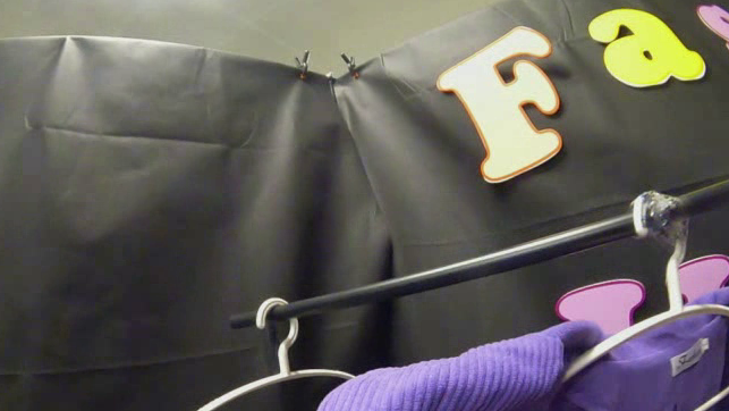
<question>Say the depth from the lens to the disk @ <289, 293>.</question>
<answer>disk not visible</answer>
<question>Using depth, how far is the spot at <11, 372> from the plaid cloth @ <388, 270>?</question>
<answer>not in this picture</answer>
